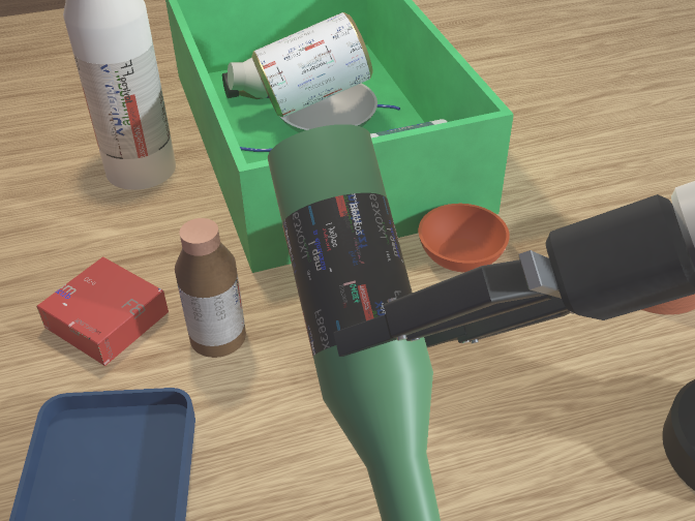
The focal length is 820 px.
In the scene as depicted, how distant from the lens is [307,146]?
1.428ft

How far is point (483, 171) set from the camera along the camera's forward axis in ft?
2.601

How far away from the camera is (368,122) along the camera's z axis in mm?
958

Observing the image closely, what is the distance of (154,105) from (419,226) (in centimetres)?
29.4

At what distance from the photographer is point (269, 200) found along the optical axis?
72.9 centimetres

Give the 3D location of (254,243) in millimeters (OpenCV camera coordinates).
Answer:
(-85, -16, 757)

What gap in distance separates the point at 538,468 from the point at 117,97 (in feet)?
1.695

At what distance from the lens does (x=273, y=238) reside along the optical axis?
76.0 centimetres

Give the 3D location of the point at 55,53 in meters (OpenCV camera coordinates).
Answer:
(-0.387, -0.275, 1.091)

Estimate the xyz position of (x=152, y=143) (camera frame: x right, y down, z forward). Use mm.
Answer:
(-201, -121, 847)

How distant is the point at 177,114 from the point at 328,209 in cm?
60.6

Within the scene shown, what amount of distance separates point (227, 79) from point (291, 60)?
0.161 m

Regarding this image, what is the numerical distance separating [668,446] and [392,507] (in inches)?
12.06

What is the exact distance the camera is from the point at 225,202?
2.805 feet

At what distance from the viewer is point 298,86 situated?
835 mm

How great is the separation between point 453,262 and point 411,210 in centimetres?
8.0

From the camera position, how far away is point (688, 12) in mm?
1156

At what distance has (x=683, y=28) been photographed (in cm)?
112.3
